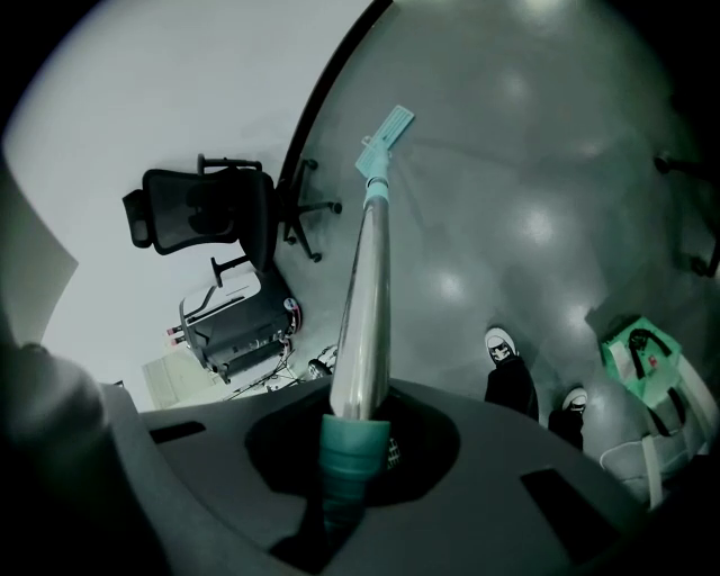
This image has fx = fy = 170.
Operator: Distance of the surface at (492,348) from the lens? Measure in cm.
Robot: Its depth is about 55.4 centimeters.
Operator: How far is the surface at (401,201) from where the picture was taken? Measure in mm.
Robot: Close to 690 millimeters.
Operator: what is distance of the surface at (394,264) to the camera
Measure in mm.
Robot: Maybe 811 millimeters.
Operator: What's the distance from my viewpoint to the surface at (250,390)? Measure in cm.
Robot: Approximately 191.2 centimeters.
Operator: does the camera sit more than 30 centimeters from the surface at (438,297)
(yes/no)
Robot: yes
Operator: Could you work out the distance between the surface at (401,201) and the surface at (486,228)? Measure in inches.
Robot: About 14.5 inches, straight-line.
